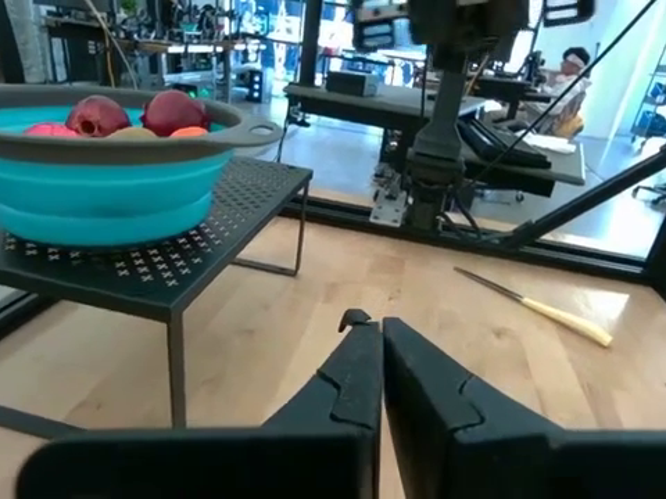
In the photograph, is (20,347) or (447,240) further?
(447,240)

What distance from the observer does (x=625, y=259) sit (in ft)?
2.316

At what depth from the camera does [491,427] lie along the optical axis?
2.25 inches

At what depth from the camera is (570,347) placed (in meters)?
0.495

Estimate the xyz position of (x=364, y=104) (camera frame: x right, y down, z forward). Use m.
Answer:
(0.077, -0.357, 1.110)

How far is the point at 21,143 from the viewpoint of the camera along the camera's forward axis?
0.215 metres

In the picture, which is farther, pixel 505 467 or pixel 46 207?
pixel 46 207

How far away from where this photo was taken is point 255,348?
43.2cm

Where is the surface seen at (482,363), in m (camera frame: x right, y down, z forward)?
(0.150, 0.116, 0.450)

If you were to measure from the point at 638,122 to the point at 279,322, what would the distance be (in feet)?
17.845

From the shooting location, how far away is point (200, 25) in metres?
4.681

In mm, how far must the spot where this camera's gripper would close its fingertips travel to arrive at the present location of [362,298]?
433

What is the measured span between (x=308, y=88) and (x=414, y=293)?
2.710 ft

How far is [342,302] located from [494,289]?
221 mm

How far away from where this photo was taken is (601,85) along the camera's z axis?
463.4cm

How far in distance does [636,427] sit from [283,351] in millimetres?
324

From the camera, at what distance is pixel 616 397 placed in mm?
427

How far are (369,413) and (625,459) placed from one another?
33 mm

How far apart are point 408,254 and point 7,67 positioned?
5.899m

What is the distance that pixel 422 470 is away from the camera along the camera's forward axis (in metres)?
0.071

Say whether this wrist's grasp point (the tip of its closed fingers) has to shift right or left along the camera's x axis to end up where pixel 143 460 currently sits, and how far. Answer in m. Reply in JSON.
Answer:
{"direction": "left", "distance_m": 0.026}

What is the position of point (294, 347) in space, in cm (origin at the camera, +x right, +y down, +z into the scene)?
(-3.7, 9.6, 44.1)

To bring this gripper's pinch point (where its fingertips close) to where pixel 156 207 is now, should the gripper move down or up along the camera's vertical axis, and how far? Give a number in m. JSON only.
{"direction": "up", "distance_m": 0.046}

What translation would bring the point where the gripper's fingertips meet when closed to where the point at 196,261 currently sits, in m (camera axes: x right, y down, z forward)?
(-0.100, -0.012, 0.182)

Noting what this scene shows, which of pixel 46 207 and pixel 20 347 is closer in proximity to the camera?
pixel 46 207

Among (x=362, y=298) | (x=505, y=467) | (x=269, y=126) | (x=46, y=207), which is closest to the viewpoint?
(x=505, y=467)

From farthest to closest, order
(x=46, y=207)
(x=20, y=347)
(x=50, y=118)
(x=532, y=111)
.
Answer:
1. (x=532, y=111)
2. (x=20, y=347)
3. (x=50, y=118)
4. (x=46, y=207)
